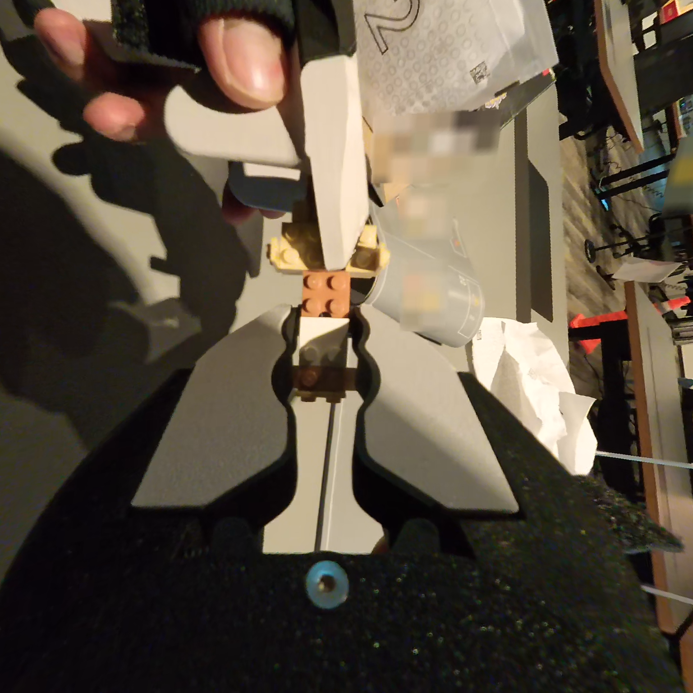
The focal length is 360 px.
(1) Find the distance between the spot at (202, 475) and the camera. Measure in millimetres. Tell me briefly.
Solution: Along the camera's viewing axis, the spot at (202, 475) is 68 mm out.
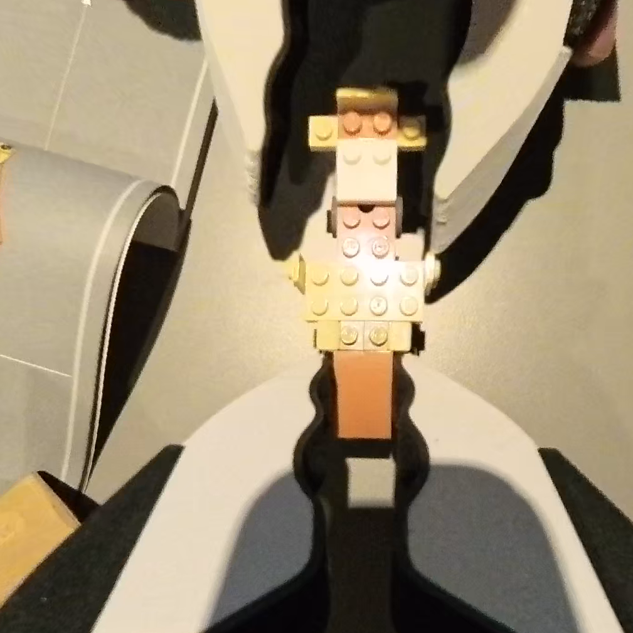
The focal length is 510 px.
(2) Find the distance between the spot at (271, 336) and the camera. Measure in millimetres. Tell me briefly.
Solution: Along the camera's viewing axis, the spot at (271, 336) is 184 mm out.
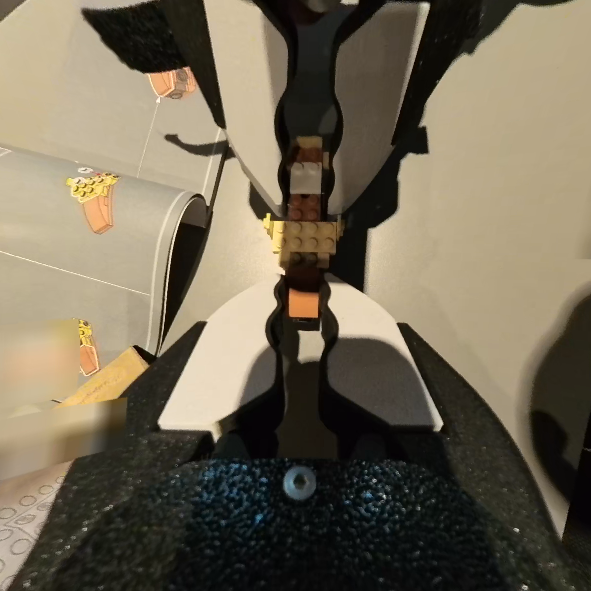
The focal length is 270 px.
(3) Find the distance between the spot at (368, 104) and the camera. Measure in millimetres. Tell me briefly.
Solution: Along the camera's viewing axis, the spot at (368, 104) is 101 mm out.
